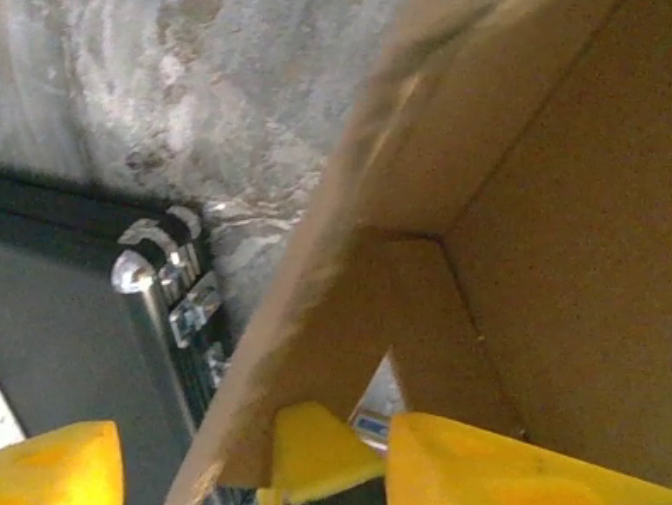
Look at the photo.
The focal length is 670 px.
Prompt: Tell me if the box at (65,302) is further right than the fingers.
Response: No.

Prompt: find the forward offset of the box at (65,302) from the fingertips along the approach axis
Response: 10 in.

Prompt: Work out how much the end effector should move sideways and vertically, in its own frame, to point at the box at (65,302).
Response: Left: 4 in, down: 6 in.

